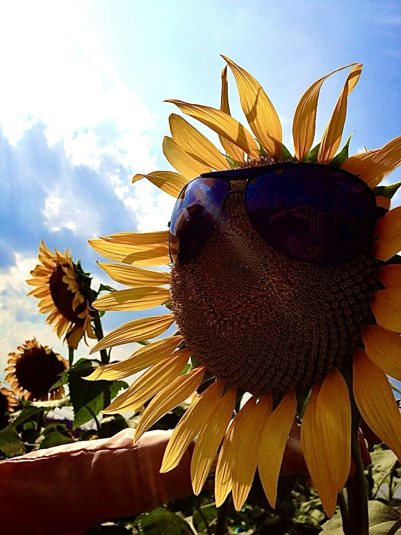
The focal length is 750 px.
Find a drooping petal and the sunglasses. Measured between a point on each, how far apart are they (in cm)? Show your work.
Drooping petal: pixel (318, 455), depth ≈ 48.2 cm
Sunglasses: pixel (282, 211), depth ≈ 48.7 cm
Gap in the image plane ≈ 15.9 cm
Depth gap = 48.7 - 48.2 = 0.5 cm
Distance = √(gap in the image plane² + depth gap²) = √(15.9² + 0.5²) = 15.9 cm
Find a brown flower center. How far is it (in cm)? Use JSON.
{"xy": [268, 308], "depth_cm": 49.4}
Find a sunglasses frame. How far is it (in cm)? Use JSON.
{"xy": [252, 175], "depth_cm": 51.1}
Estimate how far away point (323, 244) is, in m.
0.480
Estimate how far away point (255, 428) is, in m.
0.530
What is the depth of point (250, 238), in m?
0.511
